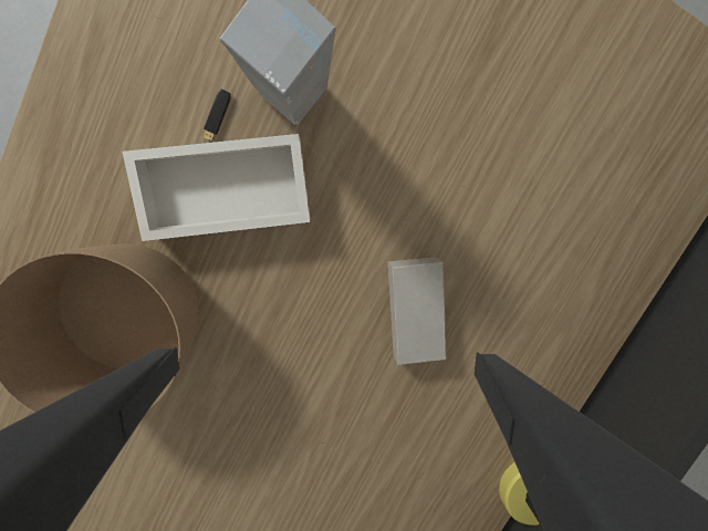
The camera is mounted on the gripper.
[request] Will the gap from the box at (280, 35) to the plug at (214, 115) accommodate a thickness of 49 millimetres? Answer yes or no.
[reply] No.
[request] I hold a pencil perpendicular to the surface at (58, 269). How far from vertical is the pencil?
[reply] 83 deg.
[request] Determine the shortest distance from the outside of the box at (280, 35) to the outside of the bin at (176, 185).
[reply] 10 millimetres.
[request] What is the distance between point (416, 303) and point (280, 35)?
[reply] 284 millimetres.
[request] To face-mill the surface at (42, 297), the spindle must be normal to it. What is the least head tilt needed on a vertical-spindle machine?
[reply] 83 deg.
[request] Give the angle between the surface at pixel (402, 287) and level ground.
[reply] 0 deg.
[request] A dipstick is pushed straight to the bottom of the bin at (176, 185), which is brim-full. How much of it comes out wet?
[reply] 26 millimetres.
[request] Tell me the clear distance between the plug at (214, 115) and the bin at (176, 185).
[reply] 5 millimetres.
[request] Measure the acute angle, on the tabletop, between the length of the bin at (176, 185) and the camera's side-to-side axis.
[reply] 6 deg.
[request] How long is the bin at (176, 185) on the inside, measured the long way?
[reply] 140 millimetres.
